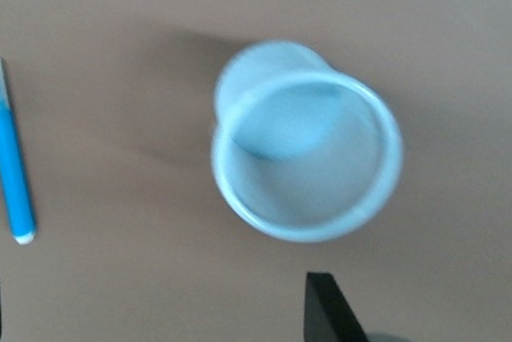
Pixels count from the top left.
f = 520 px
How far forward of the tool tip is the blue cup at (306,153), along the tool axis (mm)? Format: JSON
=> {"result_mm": 187}
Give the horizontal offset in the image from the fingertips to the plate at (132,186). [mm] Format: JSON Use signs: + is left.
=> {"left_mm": null}
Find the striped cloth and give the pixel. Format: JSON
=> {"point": null}
